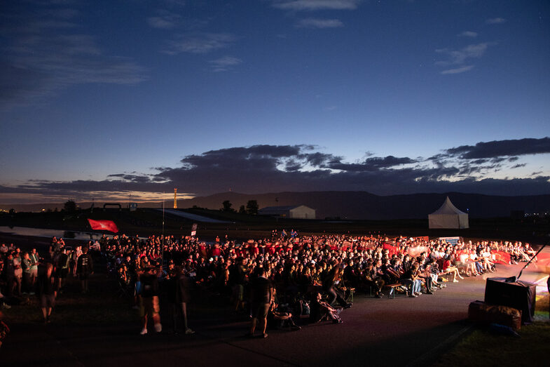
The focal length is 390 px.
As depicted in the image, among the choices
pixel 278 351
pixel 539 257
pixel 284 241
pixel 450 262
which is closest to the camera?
pixel 278 351

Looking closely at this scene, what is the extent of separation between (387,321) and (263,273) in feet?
11.8

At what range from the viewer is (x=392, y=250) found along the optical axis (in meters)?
21.5

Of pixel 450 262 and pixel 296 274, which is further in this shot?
pixel 450 262

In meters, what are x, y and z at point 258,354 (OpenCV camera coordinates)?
(-0.31, 3.11, 7.08)

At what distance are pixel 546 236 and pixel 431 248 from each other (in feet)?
89.4

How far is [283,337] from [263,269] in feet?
4.77

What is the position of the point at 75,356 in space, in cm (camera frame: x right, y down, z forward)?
(-353, 306, 688)

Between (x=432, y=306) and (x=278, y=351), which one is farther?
(x=432, y=306)

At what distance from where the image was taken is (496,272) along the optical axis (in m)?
18.5

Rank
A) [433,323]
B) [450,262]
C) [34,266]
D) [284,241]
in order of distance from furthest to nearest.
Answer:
1. [284,241]
2. [450,262]
3. [34,266]
4. [433,323]

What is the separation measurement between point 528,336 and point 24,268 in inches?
578

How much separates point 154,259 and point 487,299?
13621 mm

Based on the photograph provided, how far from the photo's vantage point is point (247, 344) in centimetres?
766

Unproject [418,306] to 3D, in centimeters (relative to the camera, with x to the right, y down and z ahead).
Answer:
(417, 356, 1131)

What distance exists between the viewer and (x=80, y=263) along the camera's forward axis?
13320 millimetres

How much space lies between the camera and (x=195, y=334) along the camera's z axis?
329 inches

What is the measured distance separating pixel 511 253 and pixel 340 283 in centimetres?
1558

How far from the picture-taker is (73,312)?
34.1ft

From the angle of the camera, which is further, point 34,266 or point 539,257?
point 539,257

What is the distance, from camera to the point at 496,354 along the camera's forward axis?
23.6 ft

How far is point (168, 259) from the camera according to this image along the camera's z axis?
810 inches

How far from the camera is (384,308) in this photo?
11.1m
